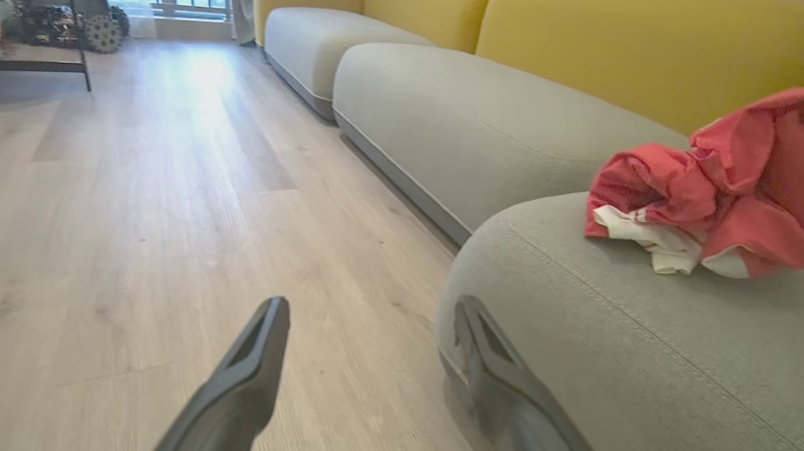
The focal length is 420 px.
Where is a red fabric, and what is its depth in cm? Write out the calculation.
Position in the image: (759, 187)
Endpoints: (702, 128), (758, 275)
Apparent size = sqrt((758 - 702)^2 + (275 - 128)^2) = 157 px
True size ≈ 14.8 cm
Depth = focal length * true size / apparent size = 420 * 14.8 / 157 = 39.6 cm
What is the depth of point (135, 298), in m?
0.807
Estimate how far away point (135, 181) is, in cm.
119.6
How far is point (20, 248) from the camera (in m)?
0.885
